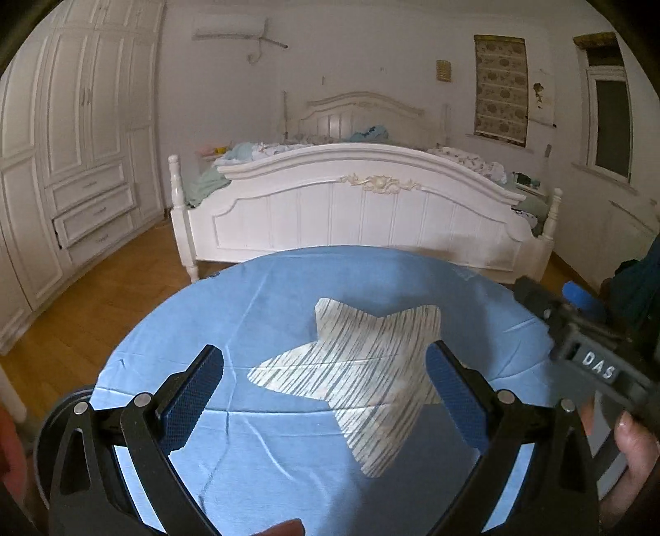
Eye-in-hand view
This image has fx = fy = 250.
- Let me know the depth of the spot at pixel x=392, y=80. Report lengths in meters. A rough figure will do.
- about 2.21m
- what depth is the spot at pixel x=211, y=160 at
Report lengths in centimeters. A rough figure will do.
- about 227cm
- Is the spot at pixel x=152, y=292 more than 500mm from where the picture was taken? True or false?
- true
